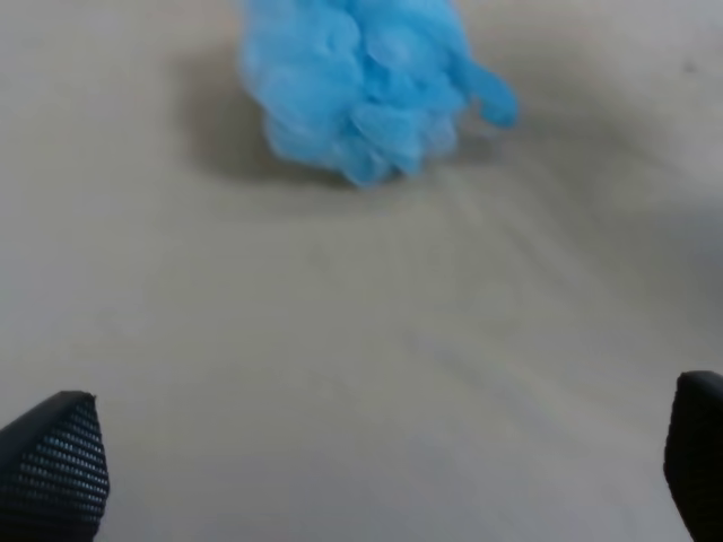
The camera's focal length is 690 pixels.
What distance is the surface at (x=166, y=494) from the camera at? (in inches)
13.2in
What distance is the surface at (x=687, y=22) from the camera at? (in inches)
20.8in
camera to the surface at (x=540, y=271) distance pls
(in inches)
16.1in
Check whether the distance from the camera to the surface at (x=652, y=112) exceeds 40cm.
yes
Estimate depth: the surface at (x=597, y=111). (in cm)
47.8cm
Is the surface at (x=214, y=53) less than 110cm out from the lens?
yes
